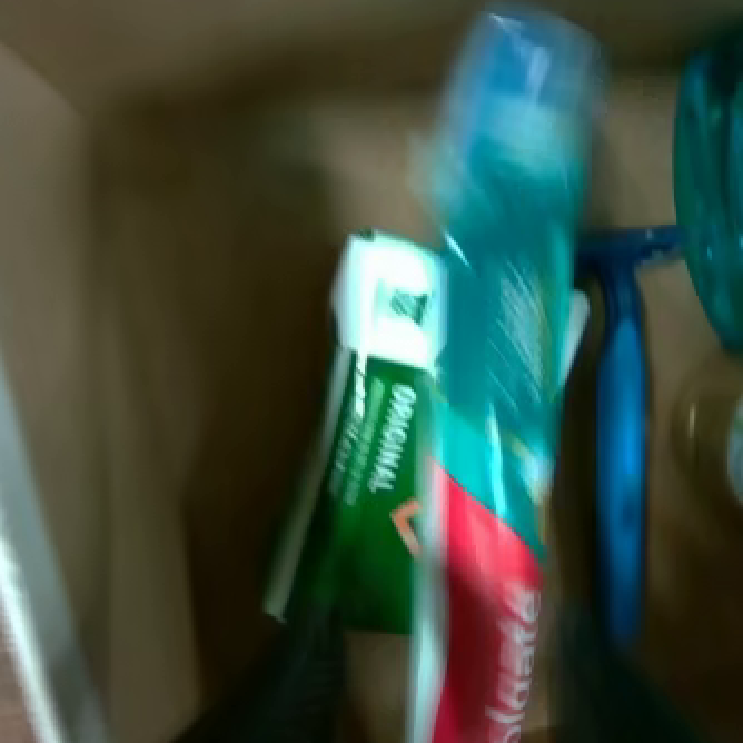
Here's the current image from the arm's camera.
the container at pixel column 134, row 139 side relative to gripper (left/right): left
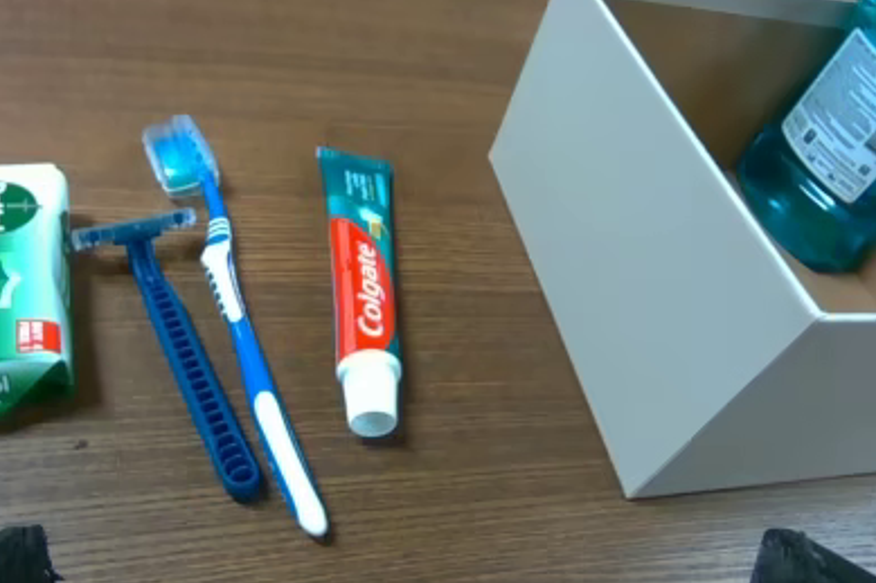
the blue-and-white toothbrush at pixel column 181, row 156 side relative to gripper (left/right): left
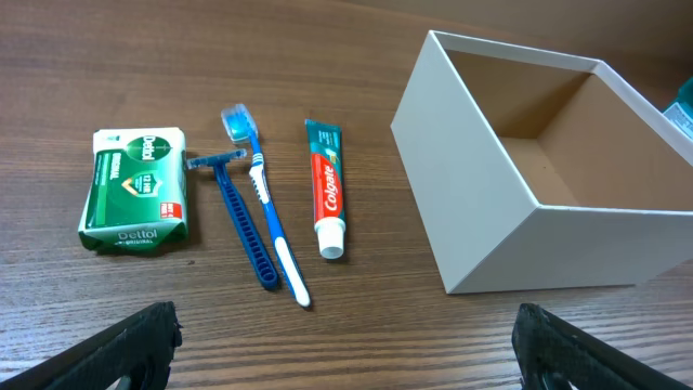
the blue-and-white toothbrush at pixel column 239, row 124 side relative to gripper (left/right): left
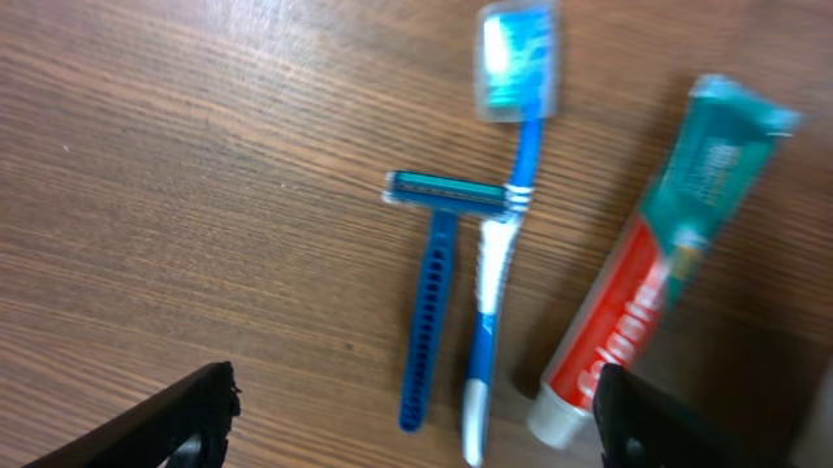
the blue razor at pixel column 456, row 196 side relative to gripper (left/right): right
